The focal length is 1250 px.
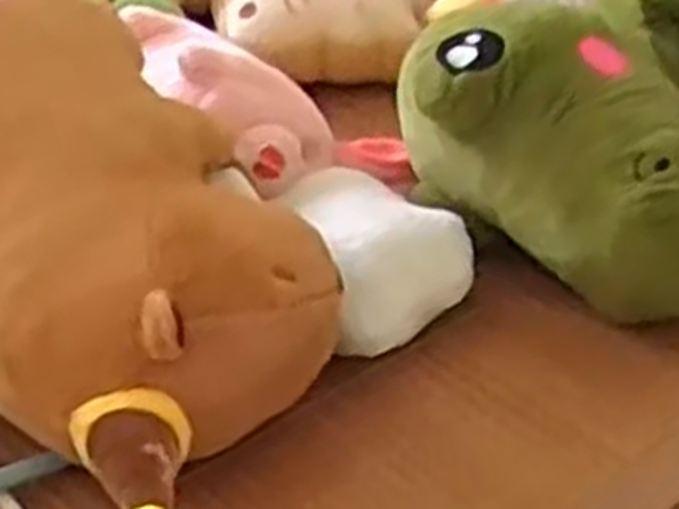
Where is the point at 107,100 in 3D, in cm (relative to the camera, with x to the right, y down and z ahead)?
(-13.7, -9.1, 78.3)

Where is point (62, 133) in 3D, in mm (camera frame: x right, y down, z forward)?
(-152, -65, 723)

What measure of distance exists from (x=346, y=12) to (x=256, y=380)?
1.700 feet

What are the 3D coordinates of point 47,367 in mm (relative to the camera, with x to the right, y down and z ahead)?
(-156, 62, 694)

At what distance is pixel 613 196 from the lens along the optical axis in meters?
0.83

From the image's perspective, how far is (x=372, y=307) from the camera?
2.708ft

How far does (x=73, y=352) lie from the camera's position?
691mm

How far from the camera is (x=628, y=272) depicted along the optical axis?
0.84 metres

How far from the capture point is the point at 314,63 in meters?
1.13

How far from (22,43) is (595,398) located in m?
0.41

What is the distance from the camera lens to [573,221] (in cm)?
84.8

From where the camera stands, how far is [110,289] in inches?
27.30

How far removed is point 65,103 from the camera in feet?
2.43

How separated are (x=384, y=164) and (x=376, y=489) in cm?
32.3

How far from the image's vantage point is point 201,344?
701 mm
